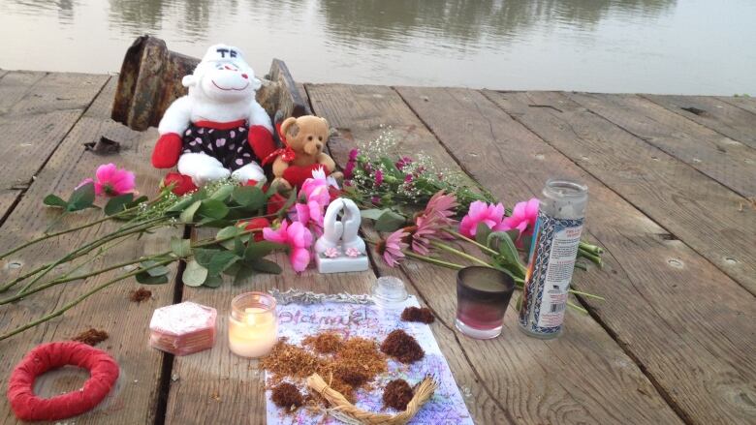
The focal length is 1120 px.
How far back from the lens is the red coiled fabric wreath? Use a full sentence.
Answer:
The distance between the camera and the red coiled fabric wreath comes out to 1.24 m.
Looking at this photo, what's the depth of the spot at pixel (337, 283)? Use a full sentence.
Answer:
From the viewpoint of this photo, the spot at pixel (337, 283) is 1.53 m away.
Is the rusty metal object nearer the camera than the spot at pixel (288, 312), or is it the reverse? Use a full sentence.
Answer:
When the rusty metal object and the spot at pixel (288, 312) are compared by distance to the camera, the closer is the spot at pixel (288, 312).
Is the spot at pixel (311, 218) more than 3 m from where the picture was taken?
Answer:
Nope
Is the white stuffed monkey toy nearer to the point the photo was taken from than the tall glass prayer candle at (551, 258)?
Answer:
Nope
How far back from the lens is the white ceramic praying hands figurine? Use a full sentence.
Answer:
The distance between the camera and the white ceramic praying hands figurine comes out to 1.58 m.
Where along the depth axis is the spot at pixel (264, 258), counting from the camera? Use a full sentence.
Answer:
Relative to the camera, the spot at pixel (264, 258) sits at a depth of 1.55 m.
